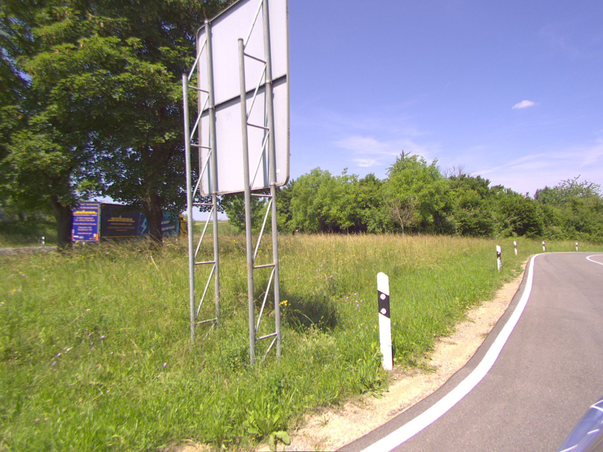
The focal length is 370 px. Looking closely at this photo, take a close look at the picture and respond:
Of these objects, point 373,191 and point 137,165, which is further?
point 373,191

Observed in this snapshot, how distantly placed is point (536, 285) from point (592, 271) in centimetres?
630

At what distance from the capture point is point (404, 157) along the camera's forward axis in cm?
4551

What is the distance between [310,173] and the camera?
5221cm

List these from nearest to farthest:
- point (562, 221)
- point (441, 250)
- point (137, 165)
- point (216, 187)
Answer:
point (216, 187) → point (137, 165) → point (441, 250) → point (562, 221)

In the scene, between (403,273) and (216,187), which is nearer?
(216,187)

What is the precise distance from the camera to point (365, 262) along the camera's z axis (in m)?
11.3

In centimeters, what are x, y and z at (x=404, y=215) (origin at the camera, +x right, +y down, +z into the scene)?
(1078, -108, 3894)

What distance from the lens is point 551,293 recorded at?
892 cm

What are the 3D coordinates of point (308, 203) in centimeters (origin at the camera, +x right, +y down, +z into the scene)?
(83, -270, 4768)

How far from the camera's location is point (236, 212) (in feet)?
144

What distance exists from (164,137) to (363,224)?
119 ft

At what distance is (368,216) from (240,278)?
37604 millimetres

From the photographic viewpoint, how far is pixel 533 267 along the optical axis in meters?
15.8

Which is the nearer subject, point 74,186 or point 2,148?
point 74,186

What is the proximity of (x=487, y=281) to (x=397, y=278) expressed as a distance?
2.34 metres

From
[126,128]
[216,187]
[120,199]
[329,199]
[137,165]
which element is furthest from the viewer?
[329,199]

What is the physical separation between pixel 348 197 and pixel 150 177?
3222cm

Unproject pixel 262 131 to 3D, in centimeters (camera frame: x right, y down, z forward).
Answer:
(-50, -117, 482)

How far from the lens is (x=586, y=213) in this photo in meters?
55.3

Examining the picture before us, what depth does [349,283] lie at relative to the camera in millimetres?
9059

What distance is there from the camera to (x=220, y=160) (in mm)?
5469

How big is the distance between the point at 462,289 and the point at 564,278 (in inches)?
223
